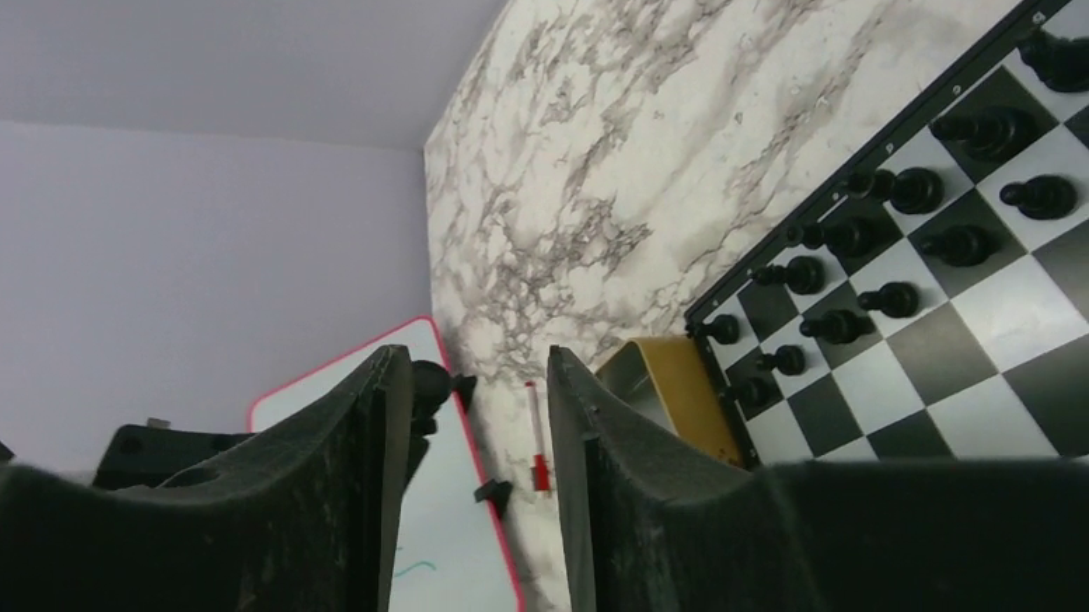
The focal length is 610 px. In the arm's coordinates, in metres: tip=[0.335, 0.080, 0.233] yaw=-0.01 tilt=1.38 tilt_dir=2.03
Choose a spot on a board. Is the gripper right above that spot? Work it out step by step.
Board: at (952, 384)
Where the gripper would land: (980, 366)
Error right in the image: about -0.012 m
Error up in the image: about -0.007 m
Image right, in the arm's axes = (cos(yaw), sin(yaw)) = (cos(-0.01), sin(-0.01)) = (1.000, -0.010)
Image up, in the arm's axes = (-sin(yaw), cos(yaw)) = (0.010, 1.000)
Move = error right * image right + error up * image up = -0.012 * (1.000, -0.010) + (-0.007) * (0.010, 1.000) = (-0.012, -0.007) m
New position = tip + move = (0.335, 0.080) + (-0.012, -0.007) = (0.323, 0.073) m
Length of the move = sqrt((-0.012)^2 + (-0.007)^2) = 0.014 m
Lined up (within 0.02 m)? 0.014 < 0.02, so yes
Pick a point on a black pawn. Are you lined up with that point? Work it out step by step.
Black pawn: at (890, 300)
Where the gripper would land: (980, 366)
Error right in the image: about -0.026 m
Error up in the image: about 0.028 m
Image right, in the arm's axes = (cos(yaw), sin(yaw)) = (cos(-0.01), sin(-0.01)) = (1.000, -0.010)
Image up, in the arm's axes = (-sin(yaw), cos(yaw)) = (0.010, 1.000)
Move = error right * image right + error up * image up = -0.026 * (1.000, -0.010) + 0.028 * (0.010, 1.000) = (-0.026, 0.028) m
New position = tip + move = (0.335, 0.080) + (-0.026, 0.028) = (0.309, 0.108) m
Length of the move = sqrt((-0.026)^2 + 0.028^2) = 0.038 m
Lined up (within 0.02 m)? 0.038 >= 0.02, so no
